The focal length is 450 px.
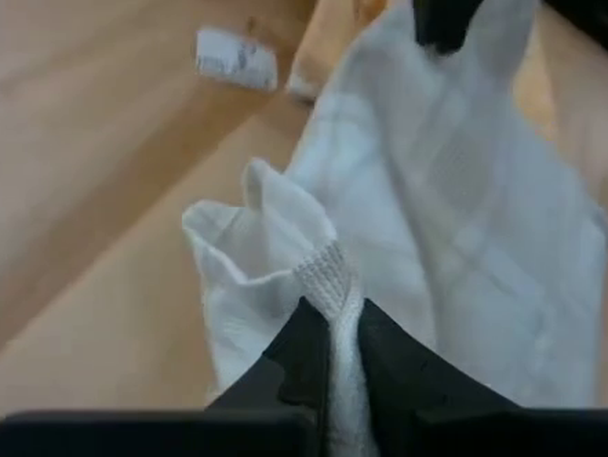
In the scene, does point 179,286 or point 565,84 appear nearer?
point 179,286

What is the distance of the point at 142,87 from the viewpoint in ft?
0.759

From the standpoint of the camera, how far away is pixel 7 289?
0.527 ft

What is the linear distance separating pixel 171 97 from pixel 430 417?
0.727 ft

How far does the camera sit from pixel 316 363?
0.231 feet

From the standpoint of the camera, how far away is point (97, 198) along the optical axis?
0.630ft

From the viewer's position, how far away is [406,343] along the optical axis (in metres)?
0.079

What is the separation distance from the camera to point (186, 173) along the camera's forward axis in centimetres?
21.6

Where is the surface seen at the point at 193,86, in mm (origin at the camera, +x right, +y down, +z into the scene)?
(-61, -78, 246)

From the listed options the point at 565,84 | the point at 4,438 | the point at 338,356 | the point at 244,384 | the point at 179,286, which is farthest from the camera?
the point at 565,84

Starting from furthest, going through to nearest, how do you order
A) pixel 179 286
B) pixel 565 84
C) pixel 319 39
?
pixel 565 84
pixel 319 39
pixel 179 286

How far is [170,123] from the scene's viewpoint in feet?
0.745

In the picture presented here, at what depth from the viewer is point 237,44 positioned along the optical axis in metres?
0.276

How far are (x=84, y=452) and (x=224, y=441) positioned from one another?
0.44 inches

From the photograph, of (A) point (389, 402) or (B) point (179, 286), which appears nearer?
(A) point (389, 402)

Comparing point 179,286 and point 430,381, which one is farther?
point 179,286

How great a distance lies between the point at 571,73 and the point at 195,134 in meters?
0.400

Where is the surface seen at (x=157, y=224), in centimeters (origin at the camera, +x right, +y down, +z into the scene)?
(-6.5, -0.2, 19.7)

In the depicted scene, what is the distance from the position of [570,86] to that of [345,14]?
0.306 m

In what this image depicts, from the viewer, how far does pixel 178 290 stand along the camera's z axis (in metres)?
0.186

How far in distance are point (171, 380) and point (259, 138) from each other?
0.135 metres

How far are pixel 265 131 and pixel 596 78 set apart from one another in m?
0.403

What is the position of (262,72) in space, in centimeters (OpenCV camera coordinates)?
(-2.5, -9.4, 27.2)
